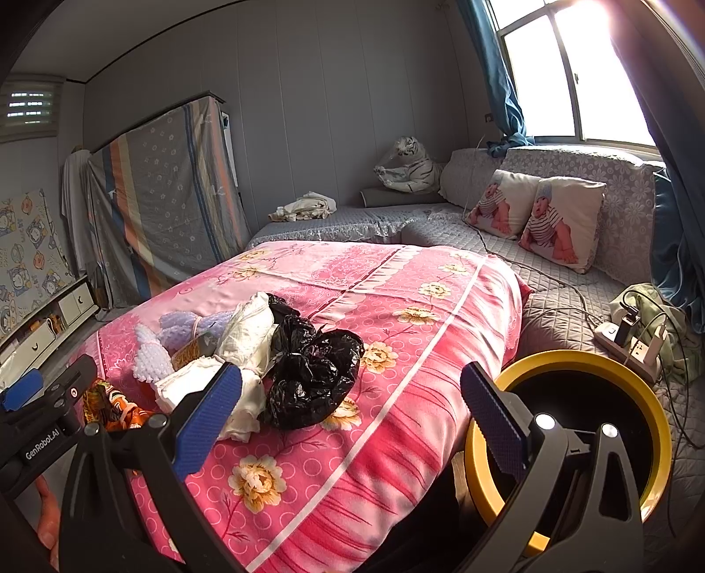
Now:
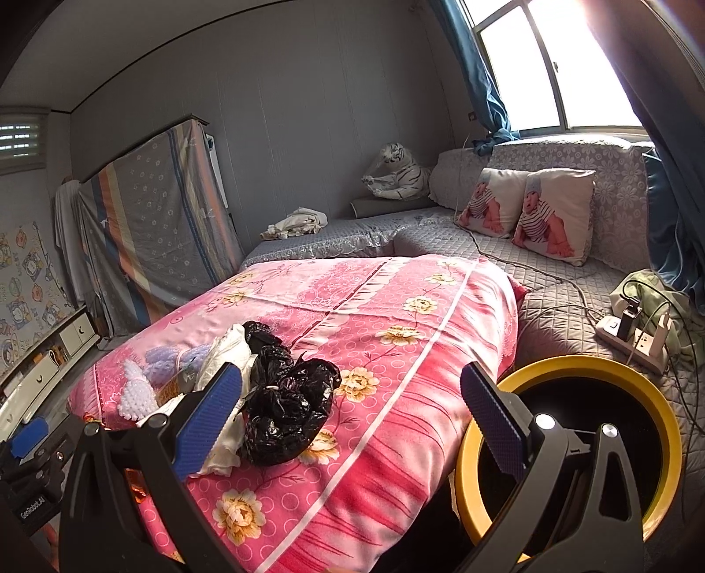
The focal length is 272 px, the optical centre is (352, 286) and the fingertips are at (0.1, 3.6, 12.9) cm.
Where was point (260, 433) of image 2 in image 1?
[288, 396]
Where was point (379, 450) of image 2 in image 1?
[399, 418]
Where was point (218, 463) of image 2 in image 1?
[236, 428]
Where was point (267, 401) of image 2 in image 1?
[294, 366]
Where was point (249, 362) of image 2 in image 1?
[270, 330]
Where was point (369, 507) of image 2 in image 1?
[390, 474]
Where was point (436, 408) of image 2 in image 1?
[451, 384]
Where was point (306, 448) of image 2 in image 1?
[329, 414]
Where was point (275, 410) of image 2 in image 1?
[303, 374]
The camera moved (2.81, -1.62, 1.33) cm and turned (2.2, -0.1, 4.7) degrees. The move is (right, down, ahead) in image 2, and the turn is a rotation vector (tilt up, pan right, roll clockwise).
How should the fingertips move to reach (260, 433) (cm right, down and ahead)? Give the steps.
Same point in image 1: (288, 396)
Lens distortion: too large to triangulate
Estimated depth: about 17.3 cm
Right of the camera: about -6.9 cm
Down from the camera: about 11.0 cm
Offset = (right, down, depth) - fingertips = (-6.9, 11.0, 17.3) - (0.1, 3.6, 12.9) = (-7.0, 7.4, 4.4) cm
Between the fingers? no
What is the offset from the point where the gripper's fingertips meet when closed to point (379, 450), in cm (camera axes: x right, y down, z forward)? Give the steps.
Same point in image 1: (399, 418)
Lens distortion: too large to triangulate
Estimated depth: about 18.8 cm
Right of the camera: about 2.2 cm
Down from the camera: about 13.1 cm
Offset = (right, down, depth) - fingertips = (2.2, 13.1, 18.8) - (0.1, 3.6, 12.9) = (2.1, 9.5, 5.9) cm
Between the fingers? no
